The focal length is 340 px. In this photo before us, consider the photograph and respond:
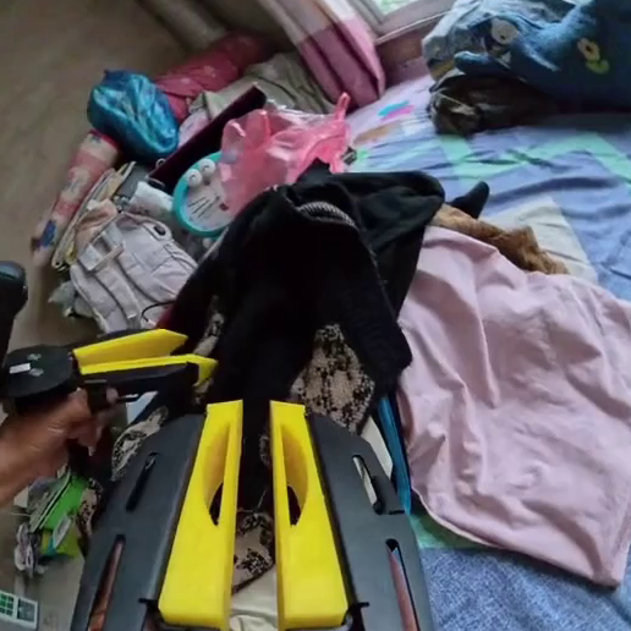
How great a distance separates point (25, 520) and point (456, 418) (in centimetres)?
294.9

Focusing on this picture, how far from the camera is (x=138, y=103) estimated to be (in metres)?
1.55

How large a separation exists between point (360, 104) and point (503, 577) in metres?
1.94

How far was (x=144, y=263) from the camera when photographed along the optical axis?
1.12m

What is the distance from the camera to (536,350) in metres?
0.40

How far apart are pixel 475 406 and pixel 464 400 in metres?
0.02

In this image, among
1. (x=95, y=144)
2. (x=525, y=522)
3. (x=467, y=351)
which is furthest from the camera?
(x=95, y=144)

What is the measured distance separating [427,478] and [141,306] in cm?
101.7

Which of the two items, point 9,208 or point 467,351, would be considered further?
point 9,208

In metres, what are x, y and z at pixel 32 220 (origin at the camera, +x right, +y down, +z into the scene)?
(-1.724, -0.729, 1.720)

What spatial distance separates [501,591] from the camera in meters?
0.27

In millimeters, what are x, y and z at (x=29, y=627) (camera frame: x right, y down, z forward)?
(-1863, 2010, 1090)

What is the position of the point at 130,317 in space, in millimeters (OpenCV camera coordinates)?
(-607, -16, 1045)

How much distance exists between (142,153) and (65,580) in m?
2.79

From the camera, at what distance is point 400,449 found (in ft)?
1.25

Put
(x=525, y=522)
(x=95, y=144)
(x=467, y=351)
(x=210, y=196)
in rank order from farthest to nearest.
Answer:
(x=95, y=144), (x=210, y=196), (x=467, y=351), (x=525, y=522)

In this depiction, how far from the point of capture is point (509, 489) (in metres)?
0.34

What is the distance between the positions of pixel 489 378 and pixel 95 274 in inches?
48.58

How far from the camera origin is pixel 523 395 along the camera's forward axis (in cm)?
39.6

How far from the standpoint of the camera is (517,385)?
40.5 centimetres

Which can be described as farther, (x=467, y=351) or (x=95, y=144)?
(x=95, y=144)

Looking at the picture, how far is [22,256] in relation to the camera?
1694 millimetres

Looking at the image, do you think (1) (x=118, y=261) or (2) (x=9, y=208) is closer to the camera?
(1) (x=118, y=261)
